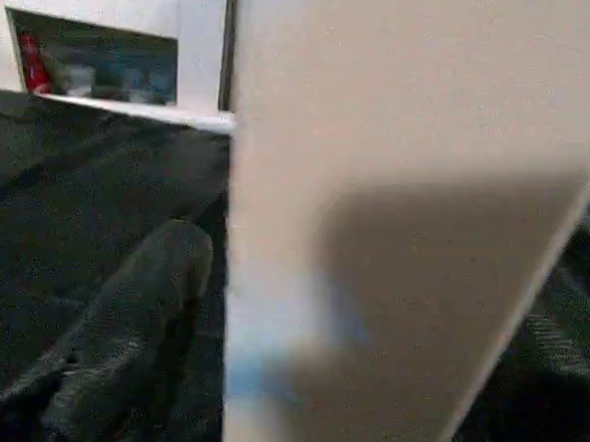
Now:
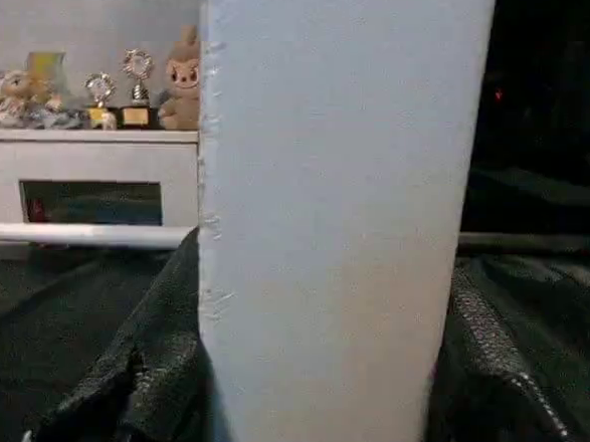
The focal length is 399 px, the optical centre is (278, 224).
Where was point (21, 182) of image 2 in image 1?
[8, 10]
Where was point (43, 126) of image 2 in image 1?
out of view
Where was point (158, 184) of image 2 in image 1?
[175, 41]
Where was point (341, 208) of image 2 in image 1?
out of view
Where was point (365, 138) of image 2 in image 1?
out of view
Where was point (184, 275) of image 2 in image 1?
on the gripper
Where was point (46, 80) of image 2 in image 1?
out of view
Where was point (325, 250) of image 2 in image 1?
out of view
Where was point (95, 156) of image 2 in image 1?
out of view
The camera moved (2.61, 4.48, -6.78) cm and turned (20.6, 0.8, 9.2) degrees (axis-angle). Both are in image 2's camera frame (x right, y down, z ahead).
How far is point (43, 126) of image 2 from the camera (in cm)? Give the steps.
In image 1: out of view, so can't triangulate
Estimated depth ≈ 68.5 cm
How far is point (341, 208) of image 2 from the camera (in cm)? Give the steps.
In image 1: out of view, so can't triangulate
Estimated depth ≈ 7.0 cm
